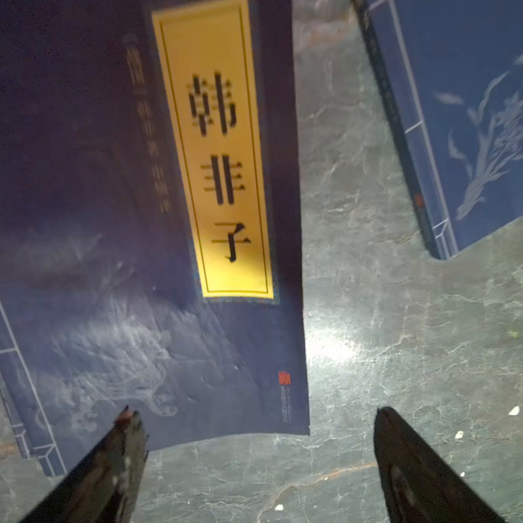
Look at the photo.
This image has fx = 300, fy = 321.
Input: What lateral offset separates the book located at column 96, row 221 from the gripper's fingertips?
1) right by 67 millimetres
2) left by 67 millimetres
Output: 2)
Input: Please tell me how far I should go up or down in the end effector's frame to center on the book located at column 96, row 221.
1) down by 44 millimetres
2) up by 44 millimetres
Output: 2)
Input: Tell me whether the jaws would still fall short of the book located at column 96, row 221 once pushed 20 millimetres along their axis.
1) No
2) Yes
Output: 2)
